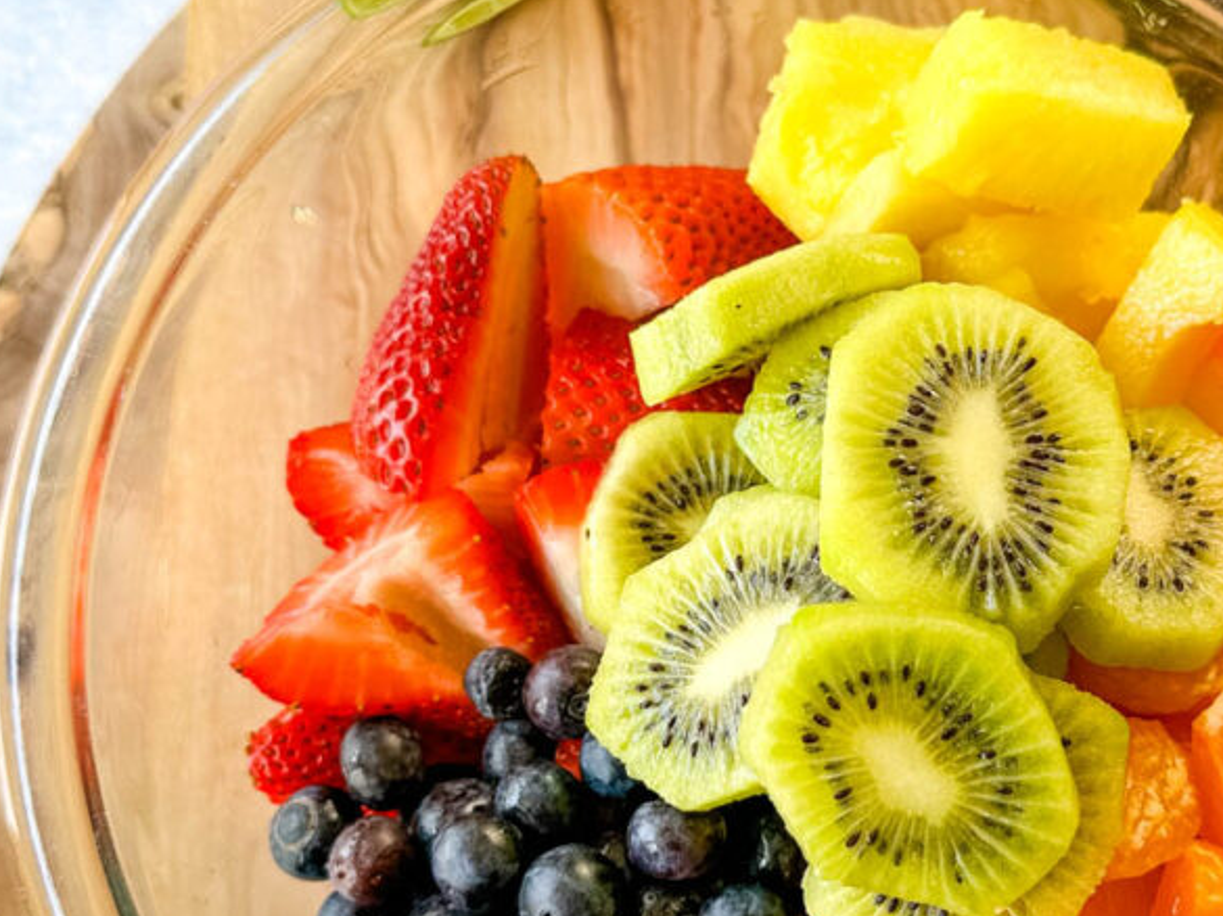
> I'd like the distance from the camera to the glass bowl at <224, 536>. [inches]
Its depth is about 17.8 inches.
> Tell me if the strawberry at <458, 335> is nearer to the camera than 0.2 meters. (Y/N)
N.
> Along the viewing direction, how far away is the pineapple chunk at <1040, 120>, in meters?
Approximately 0.386 meters.
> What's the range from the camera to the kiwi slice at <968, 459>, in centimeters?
Looks like 38.4 centimeters.
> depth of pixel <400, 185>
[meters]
Pixel <400, 185> sits about 0.457 meters away.
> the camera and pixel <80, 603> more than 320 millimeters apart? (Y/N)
Y.
